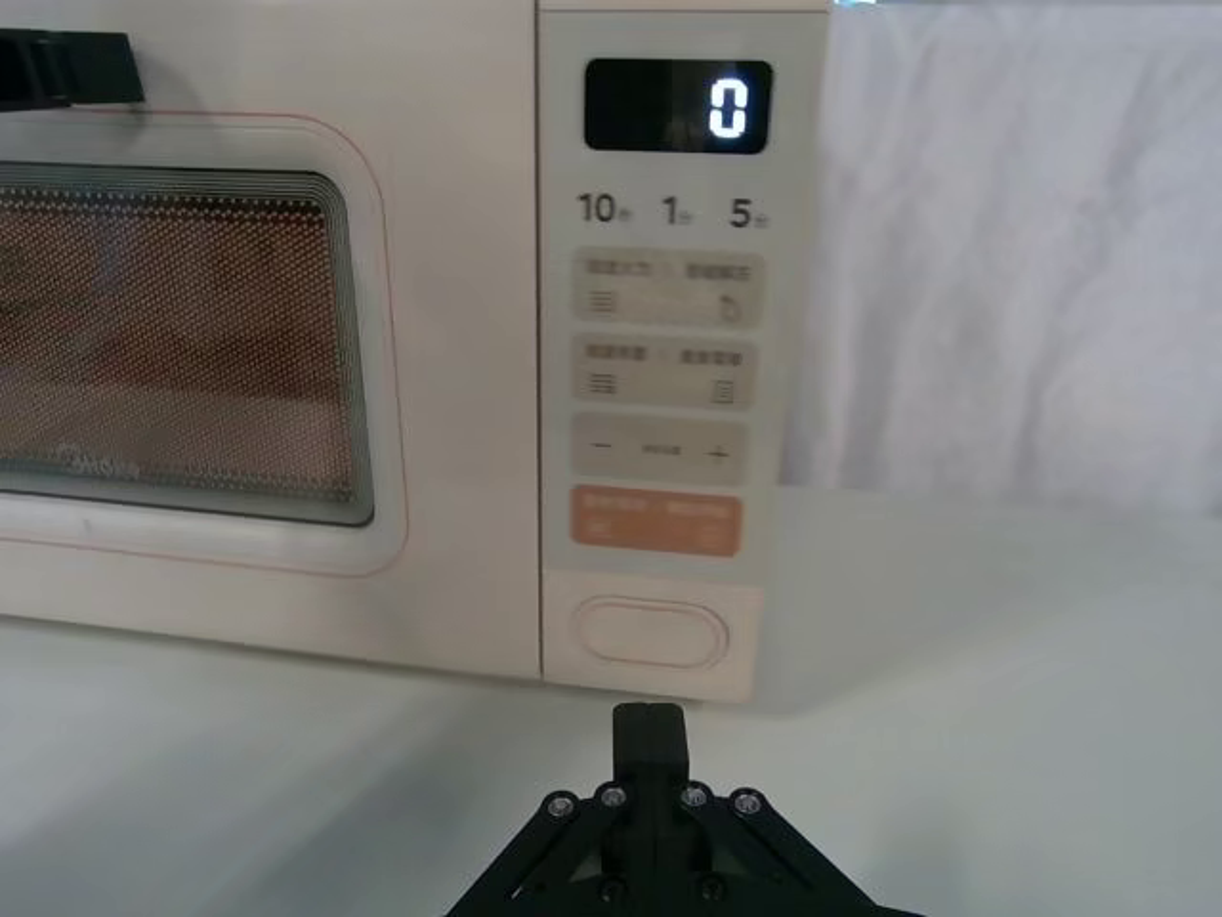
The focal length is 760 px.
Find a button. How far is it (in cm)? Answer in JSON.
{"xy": [650, 633], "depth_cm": 27.8}
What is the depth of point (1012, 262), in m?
0.515
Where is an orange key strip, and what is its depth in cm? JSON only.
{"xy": [653, 522], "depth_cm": 26.0}
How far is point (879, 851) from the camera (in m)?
0.243
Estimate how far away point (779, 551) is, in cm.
42.2
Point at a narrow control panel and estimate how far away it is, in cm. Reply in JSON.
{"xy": [678, 352], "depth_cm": 23.6}
